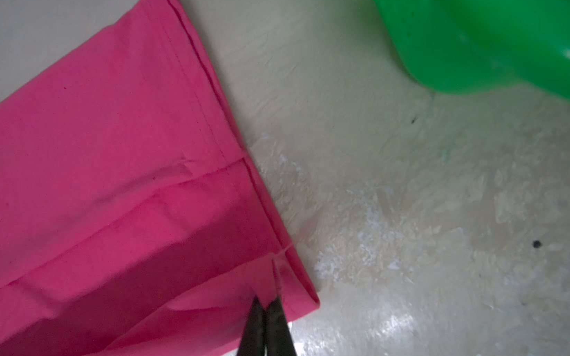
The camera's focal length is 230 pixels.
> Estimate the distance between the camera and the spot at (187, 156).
about 15.6 centimetres
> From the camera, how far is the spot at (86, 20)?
about 16.9 centimetres
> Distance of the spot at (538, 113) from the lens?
about 14.7 centimetres
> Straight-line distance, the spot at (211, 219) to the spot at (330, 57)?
about 12.7 centimetres
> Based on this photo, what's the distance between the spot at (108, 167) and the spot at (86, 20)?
about 11.0 centimetres
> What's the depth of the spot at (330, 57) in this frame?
about 15.6 centimetres
